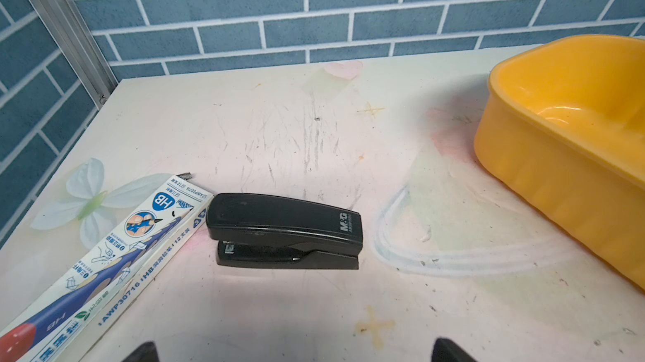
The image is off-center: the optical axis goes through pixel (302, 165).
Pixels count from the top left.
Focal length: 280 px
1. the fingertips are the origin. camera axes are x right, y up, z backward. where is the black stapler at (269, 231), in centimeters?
(-1.5, 2.5, -7.9)
